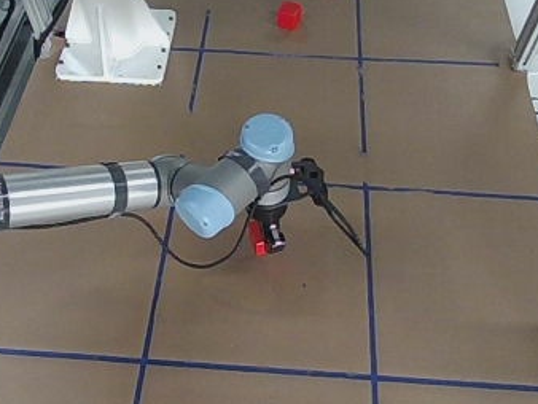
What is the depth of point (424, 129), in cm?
133.3
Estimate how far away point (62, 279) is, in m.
1.118
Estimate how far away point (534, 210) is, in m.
1.203
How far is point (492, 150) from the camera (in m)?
1.298
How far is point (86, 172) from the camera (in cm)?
82.5
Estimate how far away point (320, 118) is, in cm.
135.1
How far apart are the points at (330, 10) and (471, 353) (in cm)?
96.4
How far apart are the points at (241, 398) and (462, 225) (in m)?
0.561
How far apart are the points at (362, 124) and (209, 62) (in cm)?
41.0
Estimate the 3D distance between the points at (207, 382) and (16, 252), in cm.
46.3
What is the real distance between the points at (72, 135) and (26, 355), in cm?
50.7
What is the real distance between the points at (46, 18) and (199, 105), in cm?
43.4
